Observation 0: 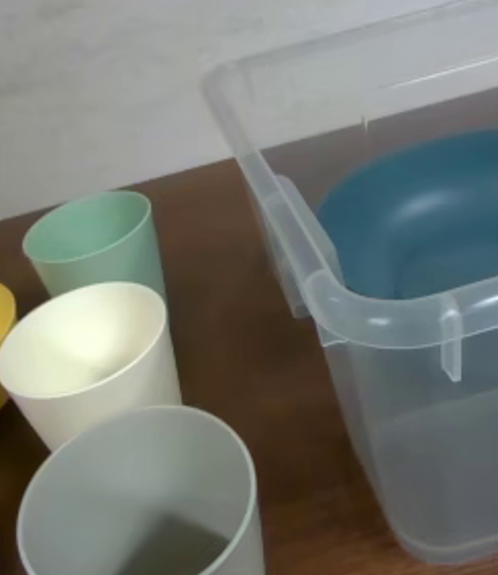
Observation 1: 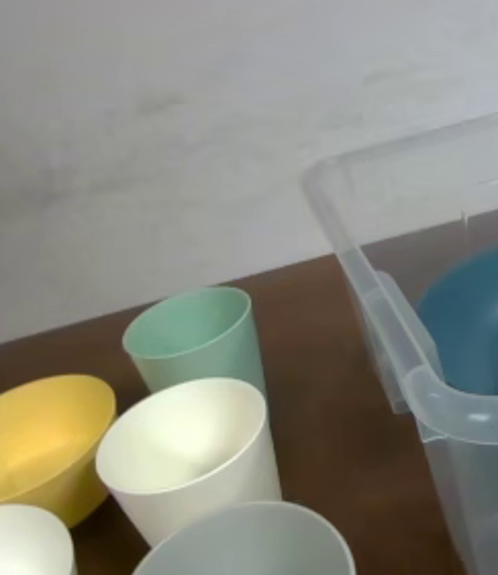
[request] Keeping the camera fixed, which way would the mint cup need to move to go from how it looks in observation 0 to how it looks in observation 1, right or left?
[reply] right
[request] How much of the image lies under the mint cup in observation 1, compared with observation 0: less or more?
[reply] less
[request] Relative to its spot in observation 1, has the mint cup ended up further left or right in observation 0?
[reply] left
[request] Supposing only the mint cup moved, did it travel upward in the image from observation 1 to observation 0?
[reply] yes
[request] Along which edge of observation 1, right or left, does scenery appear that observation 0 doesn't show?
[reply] left
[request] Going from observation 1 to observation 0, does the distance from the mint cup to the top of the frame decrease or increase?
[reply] decrease
